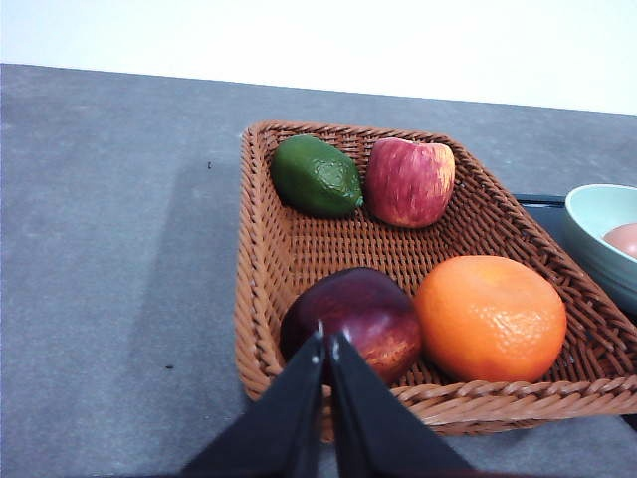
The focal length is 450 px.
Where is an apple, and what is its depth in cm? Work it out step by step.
Location: (410, 174)
Edges: (365, 178), (452, 189)
Apparent size = √((452 - 365)² + (189 - 178)²) = 88 px
Physical size ≈ 6.7 cm
Distance = focal length · physical size / apparent size = 450 · 6.7 / 88 = 34.3 cm
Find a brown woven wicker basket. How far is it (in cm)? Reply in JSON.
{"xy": [289, 249], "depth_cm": 33.2}
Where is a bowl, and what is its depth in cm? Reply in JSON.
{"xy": [598, 208], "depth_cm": 38.5}
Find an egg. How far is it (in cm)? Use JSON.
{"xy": [622, 236], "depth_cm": 37.9}
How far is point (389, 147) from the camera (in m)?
0.346
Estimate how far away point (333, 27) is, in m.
0.651
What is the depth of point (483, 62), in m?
0.714
